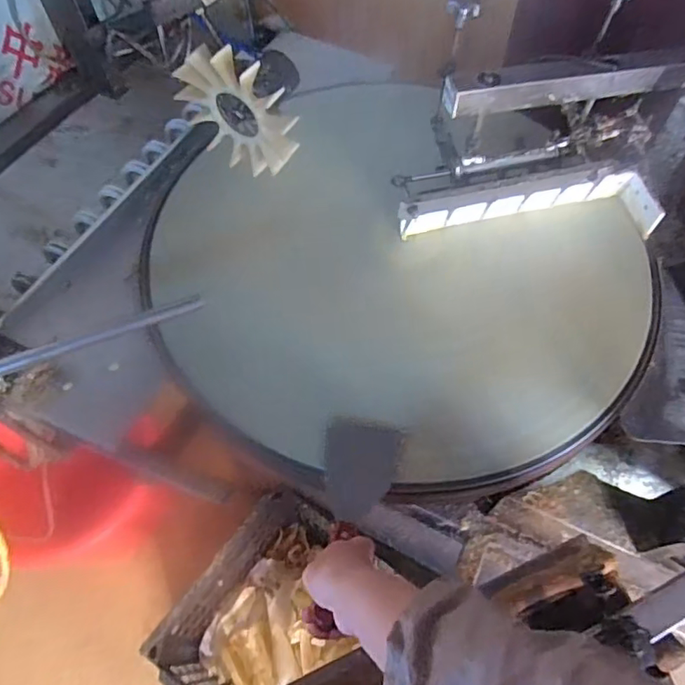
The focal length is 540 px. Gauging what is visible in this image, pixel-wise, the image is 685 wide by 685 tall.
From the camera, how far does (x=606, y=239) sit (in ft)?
2.44

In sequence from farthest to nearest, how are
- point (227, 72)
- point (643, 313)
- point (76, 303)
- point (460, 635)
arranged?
point (76, 303) > point (643, 313) > point (227, 72) > point (460, 635)

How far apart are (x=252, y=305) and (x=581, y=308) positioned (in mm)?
433

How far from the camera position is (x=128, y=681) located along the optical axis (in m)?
1.12

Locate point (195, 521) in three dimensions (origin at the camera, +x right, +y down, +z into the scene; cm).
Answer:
(-32.5, 40.1, 127.1)

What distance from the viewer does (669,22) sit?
1.32 metres

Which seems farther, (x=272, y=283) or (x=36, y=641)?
(x=36, y=641)

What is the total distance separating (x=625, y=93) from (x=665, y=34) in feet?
3.12

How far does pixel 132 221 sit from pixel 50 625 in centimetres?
80.2

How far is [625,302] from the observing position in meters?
0.69

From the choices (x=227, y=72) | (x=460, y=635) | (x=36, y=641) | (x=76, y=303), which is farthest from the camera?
(x=36, y=641)

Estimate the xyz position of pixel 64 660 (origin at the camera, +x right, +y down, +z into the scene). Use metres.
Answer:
(-0.517, 0.596, 1.097)

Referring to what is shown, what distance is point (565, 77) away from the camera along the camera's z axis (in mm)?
648

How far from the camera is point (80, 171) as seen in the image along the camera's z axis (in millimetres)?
1139

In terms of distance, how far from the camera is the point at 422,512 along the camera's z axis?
0.76 m

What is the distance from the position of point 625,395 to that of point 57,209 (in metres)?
1.07

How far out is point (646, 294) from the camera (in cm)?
70.1

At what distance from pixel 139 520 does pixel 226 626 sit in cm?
27.9

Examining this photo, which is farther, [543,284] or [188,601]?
[188,601]

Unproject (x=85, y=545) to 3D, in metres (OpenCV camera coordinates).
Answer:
(-0.502, 0.399, 1.135)

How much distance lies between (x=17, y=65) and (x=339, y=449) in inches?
25.59

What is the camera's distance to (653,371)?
0.64m

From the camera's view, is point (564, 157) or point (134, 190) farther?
point (134, 190)
